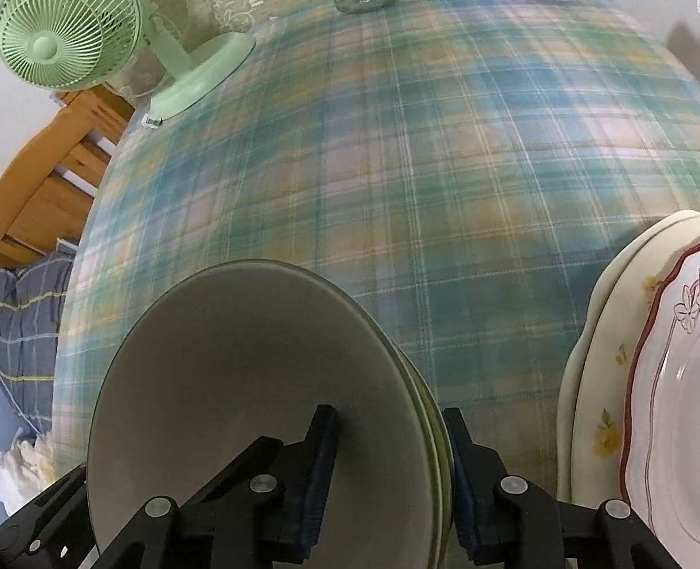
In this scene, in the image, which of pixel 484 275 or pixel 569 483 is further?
pixel 484 275

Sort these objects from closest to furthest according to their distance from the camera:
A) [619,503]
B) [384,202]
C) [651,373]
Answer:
[619,503] → [651,373] → [384,202]

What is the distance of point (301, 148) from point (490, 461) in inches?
9.61

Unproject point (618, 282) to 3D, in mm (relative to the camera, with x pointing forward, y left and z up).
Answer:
(110, -105, 4)

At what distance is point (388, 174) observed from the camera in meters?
0.216

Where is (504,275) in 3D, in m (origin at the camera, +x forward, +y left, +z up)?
(0.168, -0.078, 0.006)

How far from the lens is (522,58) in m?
0.227

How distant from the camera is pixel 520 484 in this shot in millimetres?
65

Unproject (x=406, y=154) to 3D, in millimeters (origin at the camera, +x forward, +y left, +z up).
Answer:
(218, -35, 85)

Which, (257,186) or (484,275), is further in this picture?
(257,186)

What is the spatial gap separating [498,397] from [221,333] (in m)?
0.123

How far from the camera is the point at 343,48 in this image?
0.996 ft

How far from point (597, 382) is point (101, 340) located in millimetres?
363

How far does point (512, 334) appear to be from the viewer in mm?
155

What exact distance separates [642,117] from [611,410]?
0.226 meters

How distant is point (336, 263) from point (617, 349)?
0.496 feet

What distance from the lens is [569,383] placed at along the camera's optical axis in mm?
107

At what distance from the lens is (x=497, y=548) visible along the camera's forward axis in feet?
0.173

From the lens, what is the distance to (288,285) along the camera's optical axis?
0.093m

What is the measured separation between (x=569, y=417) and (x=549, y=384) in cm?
4.0

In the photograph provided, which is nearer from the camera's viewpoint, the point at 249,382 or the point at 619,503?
the point at 619,503

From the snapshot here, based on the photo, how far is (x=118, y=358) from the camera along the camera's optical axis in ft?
0.354

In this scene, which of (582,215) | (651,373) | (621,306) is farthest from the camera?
(582,215)
